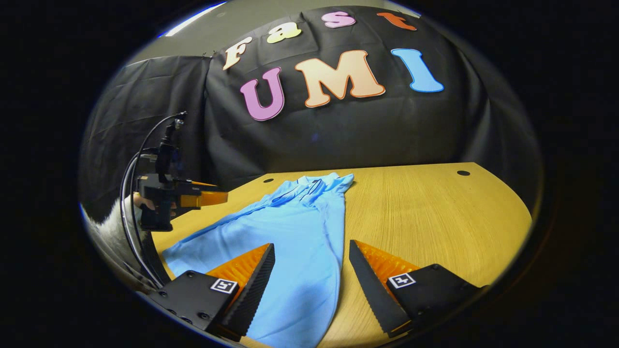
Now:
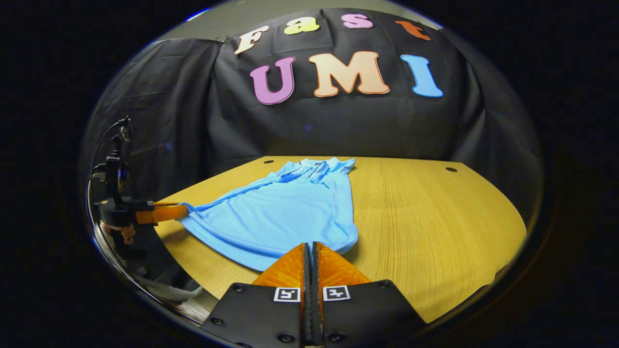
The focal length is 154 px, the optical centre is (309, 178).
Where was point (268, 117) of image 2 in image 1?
[263, 134]
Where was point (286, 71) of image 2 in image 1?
[274, 83]
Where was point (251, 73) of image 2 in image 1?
[241, 89]
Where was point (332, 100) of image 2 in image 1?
[326, 109]
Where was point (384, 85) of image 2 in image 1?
[378, 85]
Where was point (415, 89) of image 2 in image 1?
[412, 85]
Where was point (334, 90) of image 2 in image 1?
[326, 97]
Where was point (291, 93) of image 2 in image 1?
[282, 106]
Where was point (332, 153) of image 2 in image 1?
[335, 166]
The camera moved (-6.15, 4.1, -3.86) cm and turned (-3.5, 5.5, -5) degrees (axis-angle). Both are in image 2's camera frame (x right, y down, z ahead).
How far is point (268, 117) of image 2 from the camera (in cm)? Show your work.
In image 1: (263, 134)
Lens distortion: too large to triangulate
Depth ≈ 76.5 cm
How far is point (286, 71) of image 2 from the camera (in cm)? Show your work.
In image 1: (274, 83)
Lens distortion: too large to triangulate
Depth ≈ 60.0 cm
